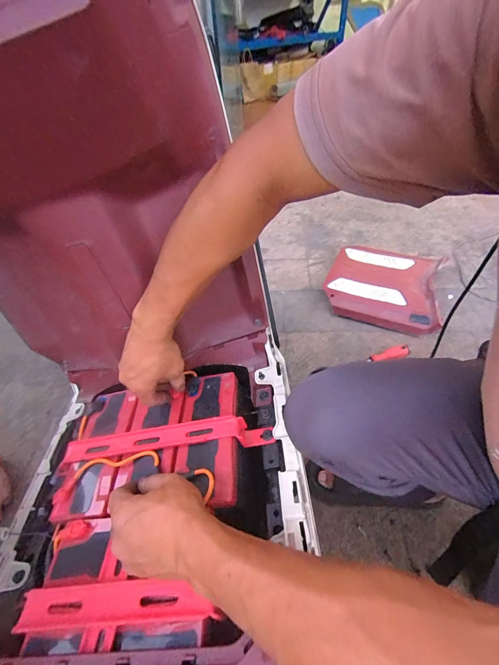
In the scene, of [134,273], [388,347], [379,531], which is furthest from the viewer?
[388,347]

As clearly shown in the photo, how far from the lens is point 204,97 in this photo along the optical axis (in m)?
0.29

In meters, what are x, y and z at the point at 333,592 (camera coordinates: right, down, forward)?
(0.049, 0.153, 0.172)

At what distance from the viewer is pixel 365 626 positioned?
0.15m

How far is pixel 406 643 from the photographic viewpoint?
0.472 feet

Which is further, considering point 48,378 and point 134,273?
point 48,378

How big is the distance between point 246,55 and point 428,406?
2711 millimetres

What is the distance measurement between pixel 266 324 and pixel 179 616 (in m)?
0.34

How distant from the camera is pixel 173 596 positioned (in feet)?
0.90

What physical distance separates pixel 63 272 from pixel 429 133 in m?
0.40

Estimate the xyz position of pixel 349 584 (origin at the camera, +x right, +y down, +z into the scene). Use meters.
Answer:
(0.060, 0.151, 0.176)

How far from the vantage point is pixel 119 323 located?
0.40 m

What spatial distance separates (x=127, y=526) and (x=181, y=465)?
10.6cm

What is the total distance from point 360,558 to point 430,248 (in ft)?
3.51

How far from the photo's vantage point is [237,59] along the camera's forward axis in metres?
2.01

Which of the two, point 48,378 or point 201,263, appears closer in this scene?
point 201,263

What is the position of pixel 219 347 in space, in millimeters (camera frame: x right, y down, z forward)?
(-47, 24, 461)

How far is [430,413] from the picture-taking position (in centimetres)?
29.4

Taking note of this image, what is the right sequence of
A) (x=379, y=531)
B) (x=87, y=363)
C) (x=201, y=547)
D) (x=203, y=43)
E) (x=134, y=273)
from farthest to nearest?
(x=379, y=531) > (x=87, y=363) > (x=134, y=273) > (x=203, y=43) > (x=201, y=547)

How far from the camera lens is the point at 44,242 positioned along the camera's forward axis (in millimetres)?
340

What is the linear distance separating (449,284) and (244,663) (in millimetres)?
1090

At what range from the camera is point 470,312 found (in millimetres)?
877

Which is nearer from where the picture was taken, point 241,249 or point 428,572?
point 241,249
